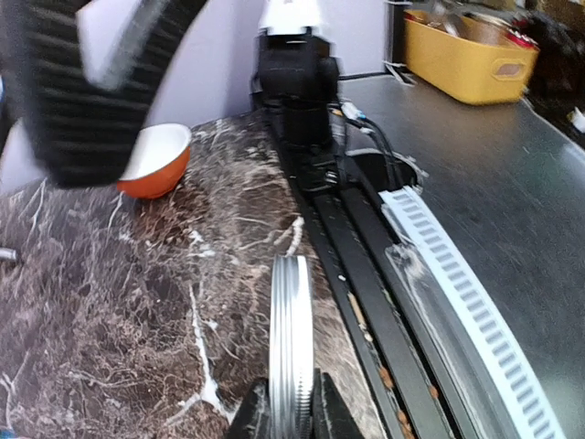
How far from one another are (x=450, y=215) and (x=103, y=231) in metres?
0.390

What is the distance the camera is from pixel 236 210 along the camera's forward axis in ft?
1.097

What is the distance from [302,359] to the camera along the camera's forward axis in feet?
0.267

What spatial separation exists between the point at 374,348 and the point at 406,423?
2.51 inches

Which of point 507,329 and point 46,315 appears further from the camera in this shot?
point 46,315

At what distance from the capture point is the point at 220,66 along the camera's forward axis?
496mm

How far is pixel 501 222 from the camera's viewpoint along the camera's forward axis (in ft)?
0.903

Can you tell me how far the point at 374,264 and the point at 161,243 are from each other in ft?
0.705

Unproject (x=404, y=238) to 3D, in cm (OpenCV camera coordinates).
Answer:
(11.1, 1.6, 27.7)

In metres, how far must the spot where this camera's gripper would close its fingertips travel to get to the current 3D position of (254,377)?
0.134

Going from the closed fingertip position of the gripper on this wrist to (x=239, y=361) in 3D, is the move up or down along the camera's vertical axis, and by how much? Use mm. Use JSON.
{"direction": "down", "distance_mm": 52}

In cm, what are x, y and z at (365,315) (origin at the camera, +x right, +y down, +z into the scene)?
(6.4, 7.5, 23.7)

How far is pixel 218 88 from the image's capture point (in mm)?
524

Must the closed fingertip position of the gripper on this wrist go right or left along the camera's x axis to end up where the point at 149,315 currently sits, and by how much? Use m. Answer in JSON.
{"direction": "left", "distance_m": 0.123}

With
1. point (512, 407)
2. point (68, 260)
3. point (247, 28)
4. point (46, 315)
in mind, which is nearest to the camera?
point (512, 407)

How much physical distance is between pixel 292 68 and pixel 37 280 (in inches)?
14.91

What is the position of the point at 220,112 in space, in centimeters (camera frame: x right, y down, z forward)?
(-12.0, -20.4, 55.6)

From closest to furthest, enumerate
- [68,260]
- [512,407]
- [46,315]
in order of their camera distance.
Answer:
[512,407] → [46,315] → [68,260]

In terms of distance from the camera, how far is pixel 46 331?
243 millimetres

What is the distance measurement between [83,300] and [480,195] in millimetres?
442

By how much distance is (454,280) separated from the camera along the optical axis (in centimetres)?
24.1

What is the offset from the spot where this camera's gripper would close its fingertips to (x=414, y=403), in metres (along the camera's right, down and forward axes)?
(0.088, 0.073, 0.088)

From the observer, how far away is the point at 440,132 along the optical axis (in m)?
0.401

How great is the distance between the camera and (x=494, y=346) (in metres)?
0.193

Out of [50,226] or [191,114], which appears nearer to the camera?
[50,226]

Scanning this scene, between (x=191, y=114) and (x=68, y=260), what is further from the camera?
(x=191, y=114)

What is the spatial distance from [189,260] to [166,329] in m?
0.074
